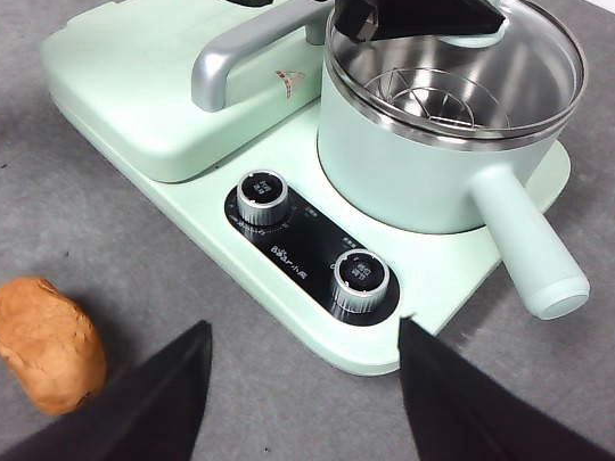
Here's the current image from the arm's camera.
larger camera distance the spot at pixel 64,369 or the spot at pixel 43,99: The spot at pixel 43,99.
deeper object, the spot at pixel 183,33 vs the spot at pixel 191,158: The spot at pixel 183,33.
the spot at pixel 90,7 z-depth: 0.562 meters.
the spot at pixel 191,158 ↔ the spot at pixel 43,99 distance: 0.224 meters.
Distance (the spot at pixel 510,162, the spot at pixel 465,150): 0.031 meters.
